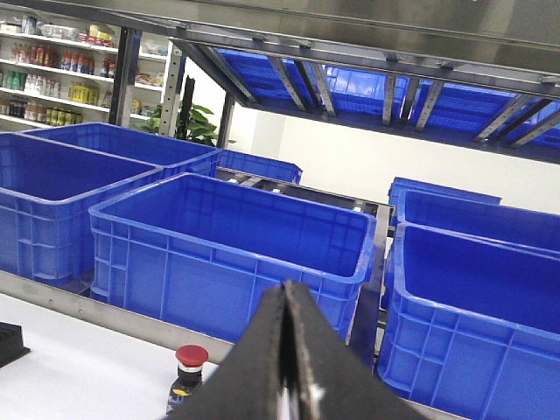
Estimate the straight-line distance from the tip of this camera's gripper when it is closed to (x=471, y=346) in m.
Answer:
0.511

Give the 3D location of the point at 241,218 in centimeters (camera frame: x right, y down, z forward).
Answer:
(-7.8, 3.9, 92.7)

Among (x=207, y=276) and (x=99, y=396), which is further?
(x=207, y=276)

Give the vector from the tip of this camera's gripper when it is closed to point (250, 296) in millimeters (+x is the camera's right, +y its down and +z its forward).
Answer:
(-41, 106, 503)

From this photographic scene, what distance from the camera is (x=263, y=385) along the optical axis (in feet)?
0.229

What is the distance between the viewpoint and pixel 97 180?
1.014 metres

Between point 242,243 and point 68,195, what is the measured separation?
1.487 feet

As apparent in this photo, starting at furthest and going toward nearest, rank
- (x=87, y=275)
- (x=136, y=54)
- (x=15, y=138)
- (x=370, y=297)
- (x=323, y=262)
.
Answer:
(x=136, y=54), (x=15, y=138), (x=323, y=262), (x=370, y=297), (x=87, y=275)

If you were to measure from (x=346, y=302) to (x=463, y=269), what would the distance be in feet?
1.178

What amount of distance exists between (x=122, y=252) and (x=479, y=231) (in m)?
0.857

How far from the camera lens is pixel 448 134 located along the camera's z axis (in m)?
2.329

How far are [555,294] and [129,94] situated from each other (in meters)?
1.390

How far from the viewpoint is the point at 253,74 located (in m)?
2.156

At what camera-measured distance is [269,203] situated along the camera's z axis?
90.5cm

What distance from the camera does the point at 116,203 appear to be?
72.1 cm

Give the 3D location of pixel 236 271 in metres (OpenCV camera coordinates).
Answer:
(-0.058, 0.102, 0.614)

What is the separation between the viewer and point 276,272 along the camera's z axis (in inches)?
23.46

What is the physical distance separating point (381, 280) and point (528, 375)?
395mm

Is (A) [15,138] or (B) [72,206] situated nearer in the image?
(B) [72,206]

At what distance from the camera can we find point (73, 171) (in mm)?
1027

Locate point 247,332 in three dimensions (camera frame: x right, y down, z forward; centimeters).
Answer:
(-0.6, 2.7, 8.8)

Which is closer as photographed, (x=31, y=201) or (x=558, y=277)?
(x=31, y=201)

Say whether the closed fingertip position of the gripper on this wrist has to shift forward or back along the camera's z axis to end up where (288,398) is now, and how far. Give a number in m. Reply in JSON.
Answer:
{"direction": "back", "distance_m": 0.017}

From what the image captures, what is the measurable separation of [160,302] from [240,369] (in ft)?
2.071

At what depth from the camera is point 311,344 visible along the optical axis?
83 millimetres

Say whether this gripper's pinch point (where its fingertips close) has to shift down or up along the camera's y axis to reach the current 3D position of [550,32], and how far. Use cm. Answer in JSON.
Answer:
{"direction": "up", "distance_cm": 26.2}

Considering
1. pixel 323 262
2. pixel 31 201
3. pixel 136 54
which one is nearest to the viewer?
pixel 31 201
